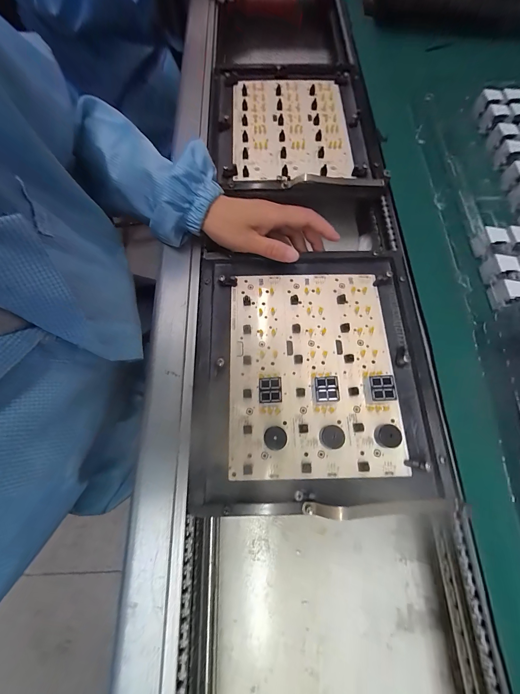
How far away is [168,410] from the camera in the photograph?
268 mm

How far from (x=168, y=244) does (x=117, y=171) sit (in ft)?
0.280

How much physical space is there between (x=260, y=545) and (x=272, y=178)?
0.459 metres

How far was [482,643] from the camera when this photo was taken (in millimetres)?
220

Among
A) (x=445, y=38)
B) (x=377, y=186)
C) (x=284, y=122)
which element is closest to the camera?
(x=377, y=186)

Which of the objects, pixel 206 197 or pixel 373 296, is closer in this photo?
pixel 206 197

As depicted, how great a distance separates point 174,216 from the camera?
0.276 meters

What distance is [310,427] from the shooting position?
10.46 inches

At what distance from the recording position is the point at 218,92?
422 mm

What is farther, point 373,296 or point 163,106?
point 163,106

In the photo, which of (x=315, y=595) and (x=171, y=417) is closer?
(x=171, y=417)

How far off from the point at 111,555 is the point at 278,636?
0.795 meters

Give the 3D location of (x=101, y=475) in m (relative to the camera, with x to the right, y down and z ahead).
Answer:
(-0.217, 0.176, 0.377)

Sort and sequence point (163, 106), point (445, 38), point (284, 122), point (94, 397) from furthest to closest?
point (163, 106)
point (445, 38)
point (284, 122)
point (94, 397)

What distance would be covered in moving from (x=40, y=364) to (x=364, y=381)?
0.916 feet

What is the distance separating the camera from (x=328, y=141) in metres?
0.399

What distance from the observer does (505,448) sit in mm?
253

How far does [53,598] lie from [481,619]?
3.637 ft

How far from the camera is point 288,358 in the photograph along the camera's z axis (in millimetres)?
290

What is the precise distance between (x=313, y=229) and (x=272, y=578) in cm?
39.5

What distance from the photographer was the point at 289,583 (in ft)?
1.023

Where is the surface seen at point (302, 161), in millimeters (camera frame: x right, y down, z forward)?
(59, -260, 385)

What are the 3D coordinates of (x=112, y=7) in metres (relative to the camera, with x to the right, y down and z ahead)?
(-0.262, -0.601, 0.487)
